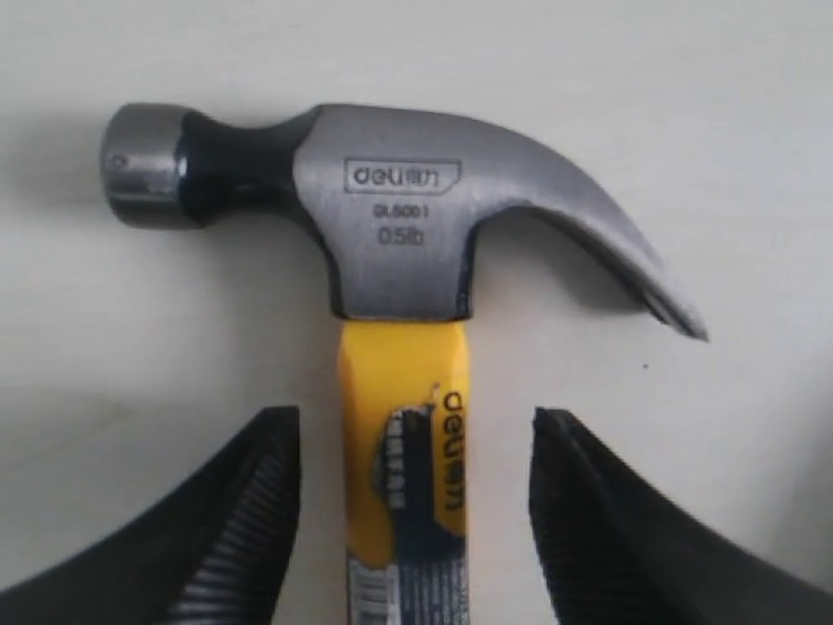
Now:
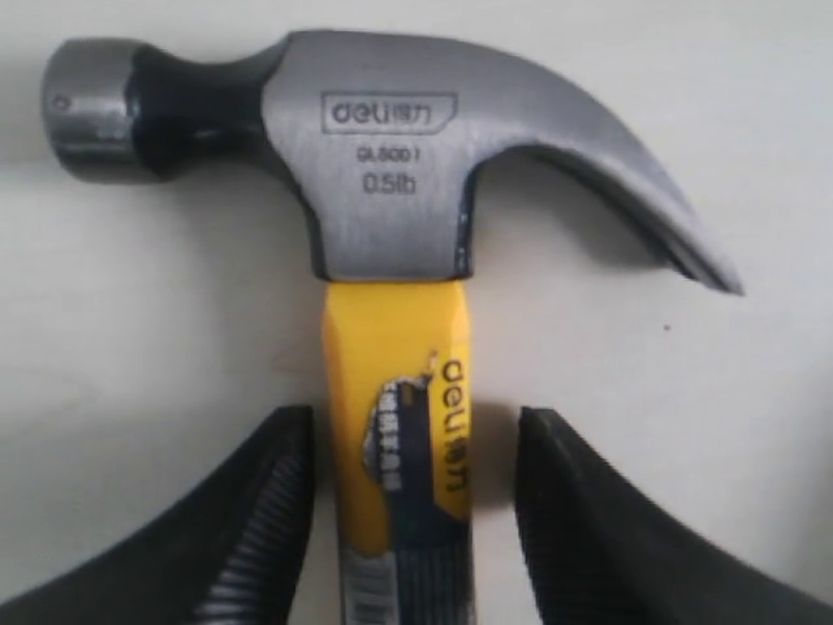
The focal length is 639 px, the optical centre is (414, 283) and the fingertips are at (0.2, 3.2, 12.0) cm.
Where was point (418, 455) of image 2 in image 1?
[421, 476]
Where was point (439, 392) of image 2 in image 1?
[440, 420]
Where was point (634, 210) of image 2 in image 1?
[614, 263]
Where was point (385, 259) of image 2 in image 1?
[396, 301]
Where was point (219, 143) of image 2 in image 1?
[252, 197]
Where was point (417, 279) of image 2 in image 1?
[423, 319]
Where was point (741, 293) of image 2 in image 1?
[706, 339]
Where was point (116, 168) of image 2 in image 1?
[161, 216]
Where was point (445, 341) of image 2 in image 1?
[447, 375]
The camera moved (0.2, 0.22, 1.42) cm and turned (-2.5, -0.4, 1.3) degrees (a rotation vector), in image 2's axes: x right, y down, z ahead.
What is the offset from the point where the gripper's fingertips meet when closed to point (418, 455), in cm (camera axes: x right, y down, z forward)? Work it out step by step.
In image 1: (421, 476)
Lens distortion: small
Without the rotation = (421, 476) rotated by (2.5, 0.4, -1.3) degrees = (429, 446)
Disparity in x = 429 - 418 = 11 px
Pixels from centre = 429 - 414 = 15 px
Depth = (focal length · move right - pixels from centre · move ahead) / disparity = (639 · 0.2 - 15 · 1.42) / 11 = (127.8 - 21.3) / 11 = 106.5 / 11 = 9.7 cm
Right of the camera = (x - centre x) · depth / focal length = (418 - 414) · 9.7 / 639 = 0.1 cm
Down from the camera = (y - centre y) · depth / focal length = (455 - 283) · 9.7 / 639 = 2.6 cm
Offset = (right, down, depth) - fingertips = (0.1, 2.6, 9.7) - (0.2, 3.2, 12.0) = (-0.1, -0.6, -2.3) cm
If I closed now, would that point be between the fingertips? maybe
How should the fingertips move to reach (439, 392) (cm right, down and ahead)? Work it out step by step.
In image 1: (440, 420)
Lens distortion: small
Without the rotation = (440, 420) rotated by (2.5, 0.4, -1.3) degrees = (447, 390)
Disparity in x = 447 - 439 = 8 px, too small to triangulate
Depth ≈ 10.4 cm
Right of the camera = (x - centre x) · depth / focal length = (439 - 414) · 10.4 / 639 = 0.4 cm
Down from the camera = (y - centre y) · depth / focal length = (392 - 283) · 10.4 / 639 = 1.8 cm
Offset = (right, down, depth) - fingertips = (0.4, 1.8, 10.4) - (0.2, 3.2, 12.0) = (0.2, -1.4, -1.6) cm
If I closed now, would that point be between the fingertips? no
